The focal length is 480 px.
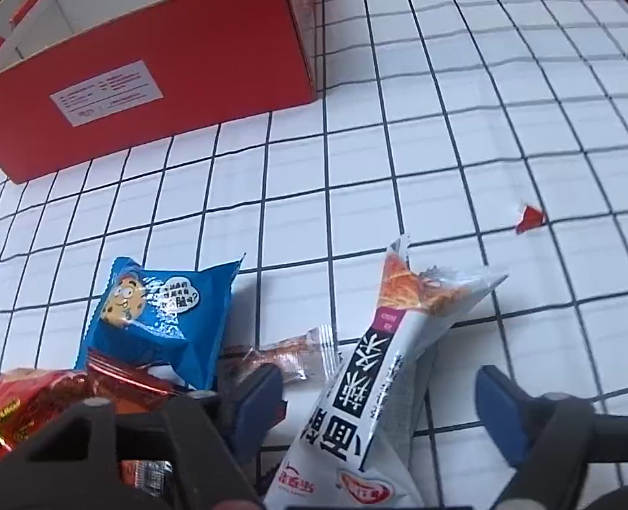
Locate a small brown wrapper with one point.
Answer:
[288,358]

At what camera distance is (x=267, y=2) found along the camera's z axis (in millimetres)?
242

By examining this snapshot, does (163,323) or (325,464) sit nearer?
(325,464)

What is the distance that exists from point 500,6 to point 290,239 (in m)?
0.265

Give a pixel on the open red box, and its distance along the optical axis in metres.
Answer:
(151, 99), 0.299 metres

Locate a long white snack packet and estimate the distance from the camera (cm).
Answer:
[391, 339], 14.7 cm

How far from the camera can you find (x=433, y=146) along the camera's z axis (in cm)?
26.4

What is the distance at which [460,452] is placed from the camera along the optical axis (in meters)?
0.174

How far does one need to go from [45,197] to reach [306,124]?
21.5cm

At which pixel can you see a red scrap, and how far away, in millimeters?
(531, 219), 221 millimeters

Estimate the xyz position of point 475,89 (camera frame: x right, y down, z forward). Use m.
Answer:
(0.101, -0.107, 0.284)

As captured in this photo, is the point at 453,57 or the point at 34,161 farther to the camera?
the point at 34,161

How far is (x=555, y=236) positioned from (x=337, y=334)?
0.116m

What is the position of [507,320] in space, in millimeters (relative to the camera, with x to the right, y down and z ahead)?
(84, 29, 199)

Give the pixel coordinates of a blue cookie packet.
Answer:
(158,319)

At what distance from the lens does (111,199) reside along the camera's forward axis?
31.1 cm

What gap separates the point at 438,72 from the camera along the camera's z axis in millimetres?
301

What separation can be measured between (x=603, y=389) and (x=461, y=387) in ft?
0.203

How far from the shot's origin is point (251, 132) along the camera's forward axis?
1.015 ft

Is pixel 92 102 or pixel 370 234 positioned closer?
pixel 370 234

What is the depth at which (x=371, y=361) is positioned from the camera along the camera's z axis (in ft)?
0.482

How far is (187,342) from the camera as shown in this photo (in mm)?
199
